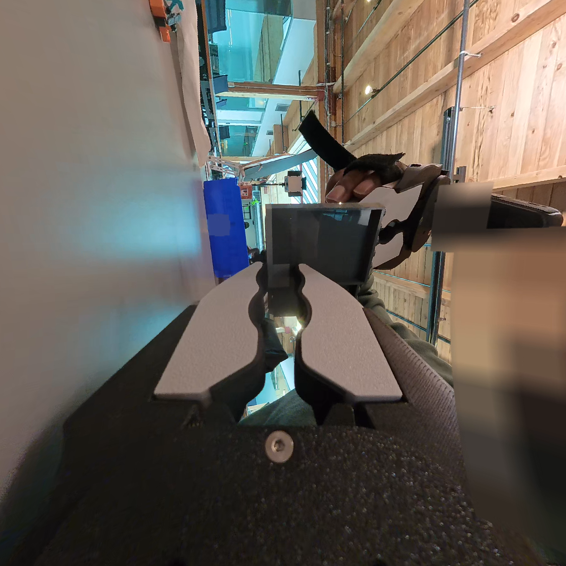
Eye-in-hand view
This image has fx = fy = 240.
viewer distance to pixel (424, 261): 341.3 centimetres
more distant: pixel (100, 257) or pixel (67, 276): Pixel (100, 257)
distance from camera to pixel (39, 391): 6.1 centimetres
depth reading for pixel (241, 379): 6.8 centimetres
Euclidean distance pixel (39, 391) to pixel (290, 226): 11.0 centimetres
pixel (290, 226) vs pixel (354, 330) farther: Pixel (290, 226)
